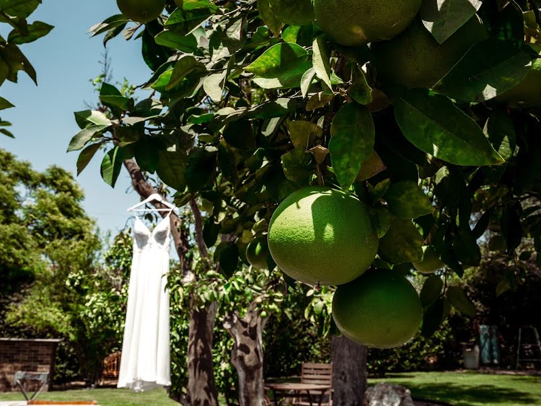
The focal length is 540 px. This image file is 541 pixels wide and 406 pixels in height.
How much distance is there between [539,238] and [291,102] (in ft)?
5.79

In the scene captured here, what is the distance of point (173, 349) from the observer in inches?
326

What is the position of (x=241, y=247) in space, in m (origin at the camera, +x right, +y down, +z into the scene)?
(-0.11, 0.17, 2.03)

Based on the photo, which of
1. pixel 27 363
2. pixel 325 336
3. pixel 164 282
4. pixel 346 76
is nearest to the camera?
pixel 346 76

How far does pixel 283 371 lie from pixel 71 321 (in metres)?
5.58

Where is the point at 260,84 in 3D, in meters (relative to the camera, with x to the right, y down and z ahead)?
(-0.02, -0.18, 0.83)

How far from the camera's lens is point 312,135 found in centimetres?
96

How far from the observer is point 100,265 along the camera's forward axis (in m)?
13.1

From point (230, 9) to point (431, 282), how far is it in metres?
1.18

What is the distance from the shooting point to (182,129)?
162 cm

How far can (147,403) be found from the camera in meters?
10.4

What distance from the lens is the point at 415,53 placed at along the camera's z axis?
2.73 ft

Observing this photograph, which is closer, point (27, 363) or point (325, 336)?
point (325, 336)

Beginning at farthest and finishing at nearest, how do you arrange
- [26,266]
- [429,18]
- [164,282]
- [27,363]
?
[26,266] → [27,363] → [164,282] → [429,18]

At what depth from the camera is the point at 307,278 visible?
0.84m

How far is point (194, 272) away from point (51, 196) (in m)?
16.5

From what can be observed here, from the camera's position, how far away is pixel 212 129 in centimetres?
143

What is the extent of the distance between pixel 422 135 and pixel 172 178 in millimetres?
930

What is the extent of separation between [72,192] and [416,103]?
21924 mm

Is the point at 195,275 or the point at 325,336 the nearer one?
the point at 325,336

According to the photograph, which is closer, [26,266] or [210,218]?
[210,218]

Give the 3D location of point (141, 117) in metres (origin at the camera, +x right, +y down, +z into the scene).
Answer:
(-0.36, -0.24, 1.48)

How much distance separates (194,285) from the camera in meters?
4.61
